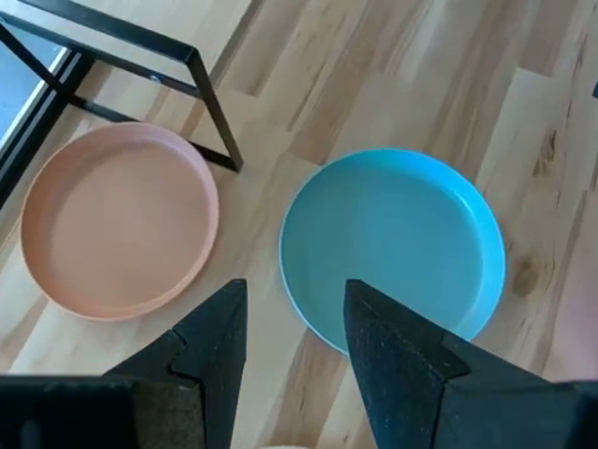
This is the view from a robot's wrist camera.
**Please tell me the depth of the spot at (470, 280) as seen from the camera.
(A) 62.9 centimeters (B) 20.5 centimeters (C) 35.9 centimeters (D) 11.7 centimeters**
(C) 35.9 centimeters

**Depth of the spot at (338, 92) from the viewer?
(A) 314.0 centimeters (B) 159.5 centimeters (C) 41.2 centimeters (D) 81.0 centimeters**
(C) 41.2 centimeters

**The spot at (394, 175) — depth?
(A) 102.4 centimeters (B) 167.4 centimeters (C) 38.3 centimeters (D) 62.6 centimeters**
(C) 38.3 centimeters

**So how far away from us is the spot at (550, 268) in this picture?
(A) 36.5 centimeters (B) 17.2 centimeters**
(A) 36.5 centimeters

**For this photo, is the spot at (353, 106) or the spot at (287, 276) closer to the camera?
(A) the spot at (287, 276) (B) the spot at (353, 106)**
(A) the spot at (287, 276)

**The spot at (160, 182) — depth?
(A) 38.1 centimeters (B) 23.7 centimeters**
(A) 38.1 centimeters

**I need the actual distance from the spot at (160, 182) to the spot at (287, 276), not the on-screen one.
(A) 15.5 centimeters (B) 7.2 centimeters**
(A) 15.5 centimeters

